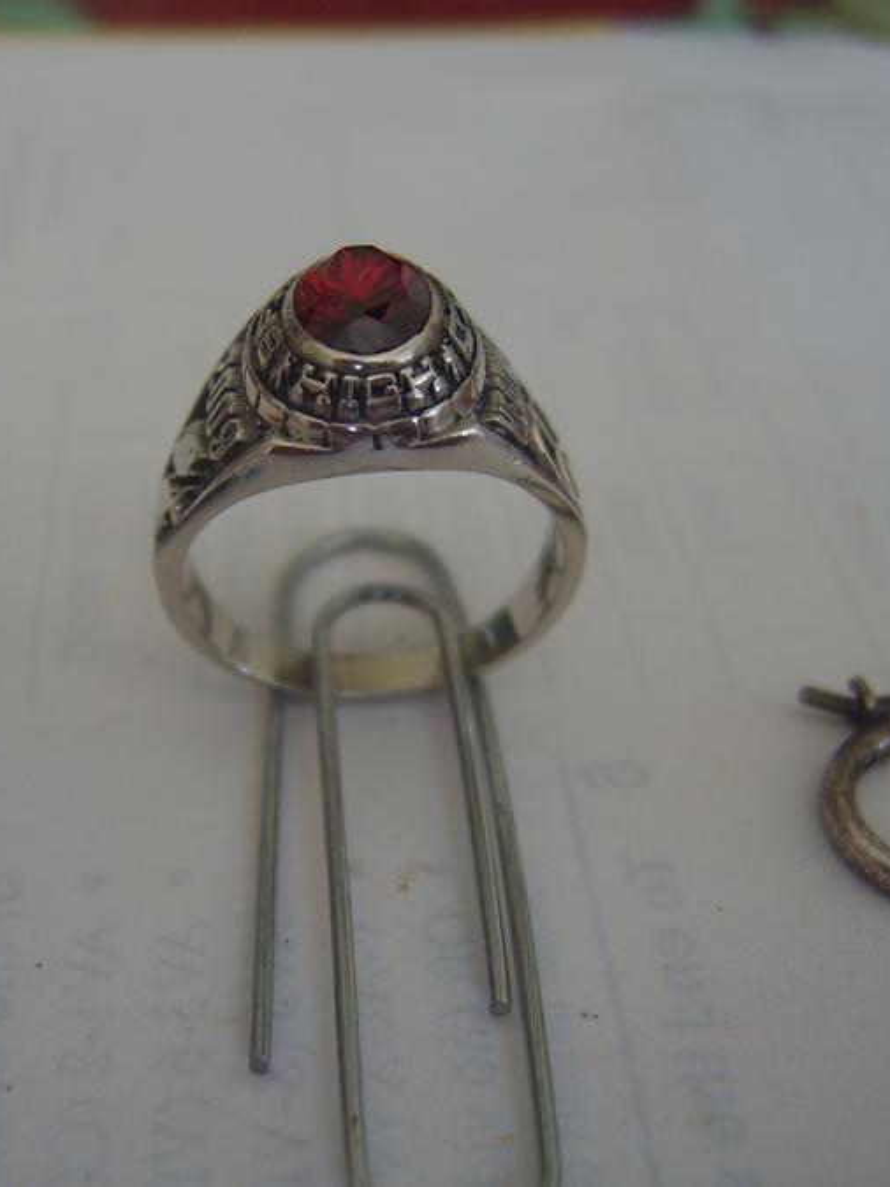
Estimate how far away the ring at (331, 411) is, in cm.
7.3
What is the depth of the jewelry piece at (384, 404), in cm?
7.3
